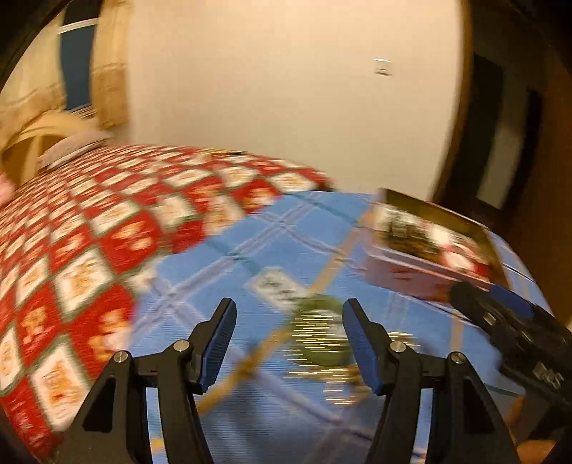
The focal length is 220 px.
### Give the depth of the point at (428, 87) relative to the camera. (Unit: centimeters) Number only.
78.4

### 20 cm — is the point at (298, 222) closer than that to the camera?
No.

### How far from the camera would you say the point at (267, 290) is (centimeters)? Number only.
19.3

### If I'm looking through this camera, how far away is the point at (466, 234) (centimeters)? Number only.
27.9

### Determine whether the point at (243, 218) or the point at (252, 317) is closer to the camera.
point at (252, 317)

